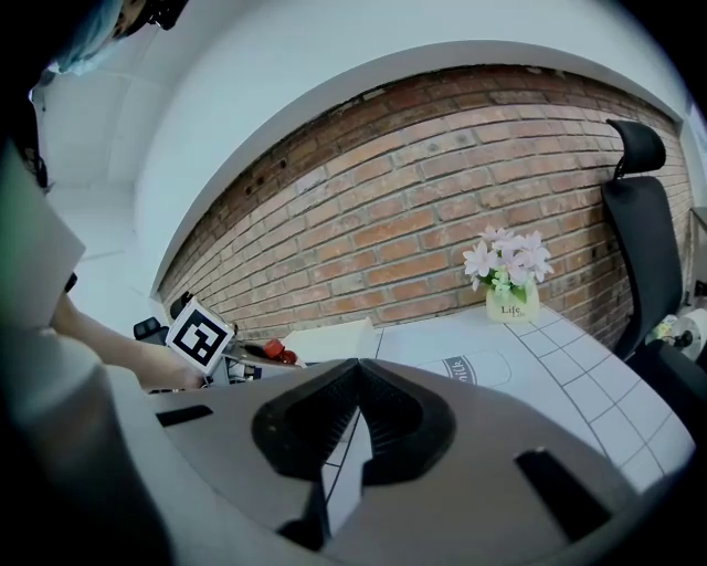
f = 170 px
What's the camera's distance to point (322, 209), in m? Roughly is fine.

0.49 m from the camera.

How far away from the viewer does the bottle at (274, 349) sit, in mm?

Roughly 237 mm from the viewpoint.

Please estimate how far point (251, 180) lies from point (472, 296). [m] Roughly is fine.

Around 0.87 m, point to point.

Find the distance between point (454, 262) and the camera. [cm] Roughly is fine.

Approximately 40 cm.

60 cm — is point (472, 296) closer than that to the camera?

Yes.

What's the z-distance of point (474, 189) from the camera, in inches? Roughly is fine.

It's 14 in away.

